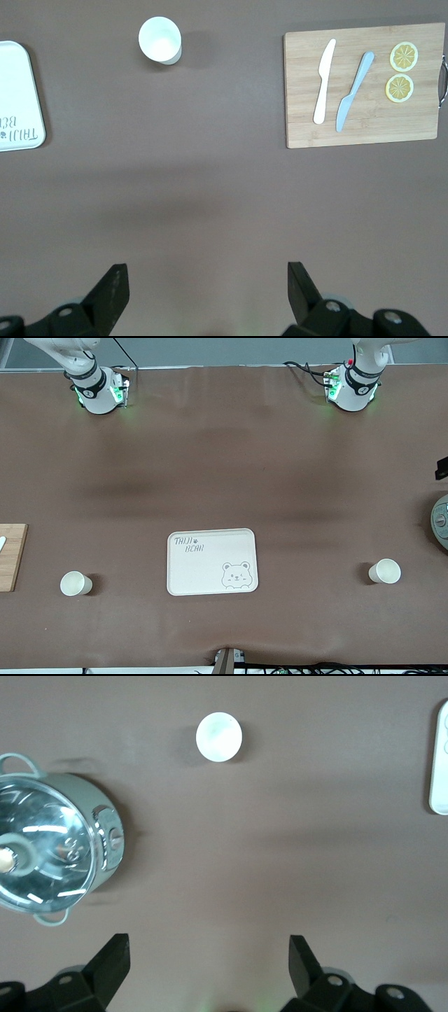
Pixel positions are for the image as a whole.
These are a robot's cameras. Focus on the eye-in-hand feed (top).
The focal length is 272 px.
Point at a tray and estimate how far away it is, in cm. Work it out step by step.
Location: (17, 98)
Edges: (23, 46), (23, 149)
Apparent span = 149 - 46 = 103 px
Real span ≈ 21.4 cm
Depth = focal length × real span / apparent span = 272 × 21.4 / 103 = 56.5 cm
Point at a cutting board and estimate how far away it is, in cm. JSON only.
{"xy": [364, 87], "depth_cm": 57.2}
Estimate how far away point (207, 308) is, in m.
0.662
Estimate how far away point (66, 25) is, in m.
0.552
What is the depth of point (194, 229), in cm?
62.8
